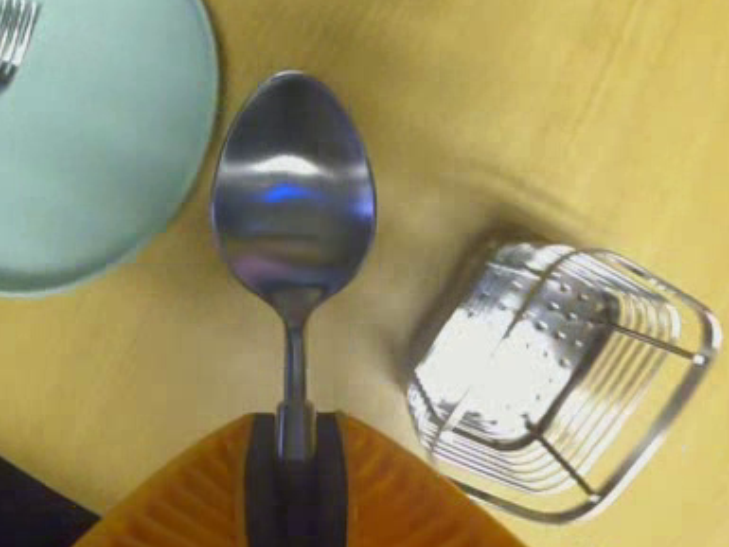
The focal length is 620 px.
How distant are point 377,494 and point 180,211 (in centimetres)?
18.7

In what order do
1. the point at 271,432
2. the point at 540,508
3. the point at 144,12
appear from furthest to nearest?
the point at 540,508 > the point at 144,12 > the point at 271,432

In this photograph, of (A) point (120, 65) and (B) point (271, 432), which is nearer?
(B) point (271, 432)

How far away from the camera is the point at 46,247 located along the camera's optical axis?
26.8 cm

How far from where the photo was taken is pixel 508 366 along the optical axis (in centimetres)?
27.8

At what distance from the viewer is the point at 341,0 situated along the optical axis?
0.876 ft

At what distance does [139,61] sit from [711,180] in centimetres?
29.1

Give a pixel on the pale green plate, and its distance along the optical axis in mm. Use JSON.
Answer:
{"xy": [108, 129], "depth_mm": 265}

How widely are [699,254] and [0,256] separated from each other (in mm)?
345

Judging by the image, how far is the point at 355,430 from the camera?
0.13 meters

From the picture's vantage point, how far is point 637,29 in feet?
0.89

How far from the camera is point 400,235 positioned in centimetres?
27.7

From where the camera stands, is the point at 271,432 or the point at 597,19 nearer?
the point at 271,432

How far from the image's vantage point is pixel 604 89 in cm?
27.3

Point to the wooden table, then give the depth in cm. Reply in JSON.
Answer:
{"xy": [515, 44], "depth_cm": 27.0}

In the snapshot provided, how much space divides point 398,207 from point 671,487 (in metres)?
0.23

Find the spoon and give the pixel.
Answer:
[292,205]

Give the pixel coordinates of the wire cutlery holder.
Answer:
(563,375)

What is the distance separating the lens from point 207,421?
284 mm

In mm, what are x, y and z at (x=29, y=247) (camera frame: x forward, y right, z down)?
(268, -160, -10)

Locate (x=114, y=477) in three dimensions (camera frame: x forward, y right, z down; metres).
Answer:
(0.287, -0.124, 0.126)
